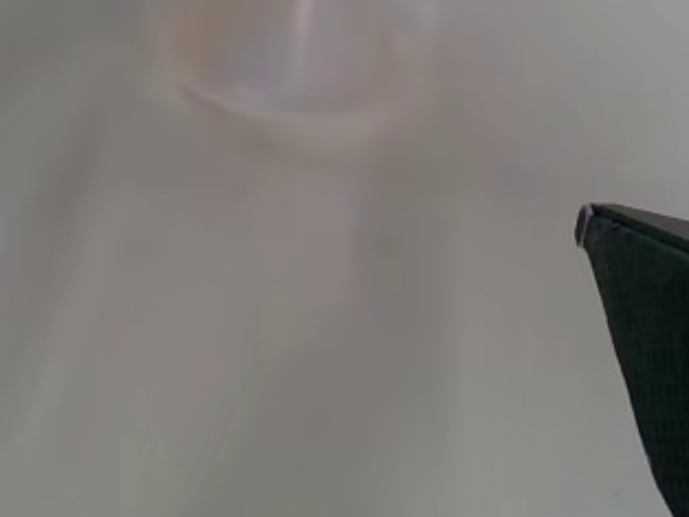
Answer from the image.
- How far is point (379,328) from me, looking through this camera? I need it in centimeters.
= 21.0
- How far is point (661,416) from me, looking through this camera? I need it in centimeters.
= 9.0
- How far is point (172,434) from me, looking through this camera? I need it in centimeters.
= 18.4
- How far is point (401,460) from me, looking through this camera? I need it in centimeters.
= 18.9
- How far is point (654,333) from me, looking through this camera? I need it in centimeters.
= 9.1
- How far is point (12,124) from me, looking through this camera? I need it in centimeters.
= 23.6
